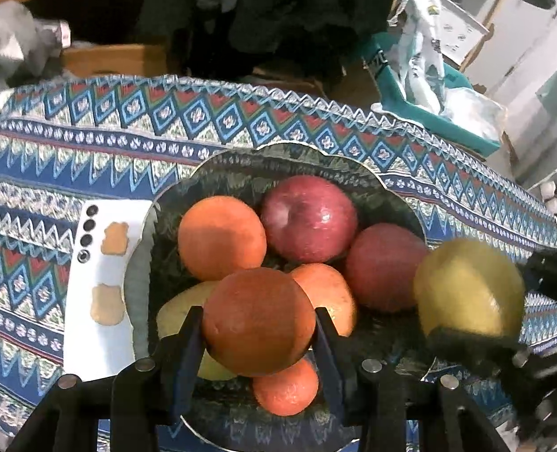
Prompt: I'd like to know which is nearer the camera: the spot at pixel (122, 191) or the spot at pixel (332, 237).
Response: the spot at pixel (332, 237)

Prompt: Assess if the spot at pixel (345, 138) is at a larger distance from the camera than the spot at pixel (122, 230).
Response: yes

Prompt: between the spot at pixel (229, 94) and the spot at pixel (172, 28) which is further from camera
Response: the spot at pixel (172, 28)

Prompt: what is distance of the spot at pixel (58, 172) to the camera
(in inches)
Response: 8.2 inches

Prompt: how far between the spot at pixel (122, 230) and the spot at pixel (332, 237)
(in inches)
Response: 6.8 inches

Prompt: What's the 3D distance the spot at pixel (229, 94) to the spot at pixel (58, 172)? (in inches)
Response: 7.9 inches

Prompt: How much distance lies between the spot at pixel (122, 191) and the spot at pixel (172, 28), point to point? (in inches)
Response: 14.8 inches

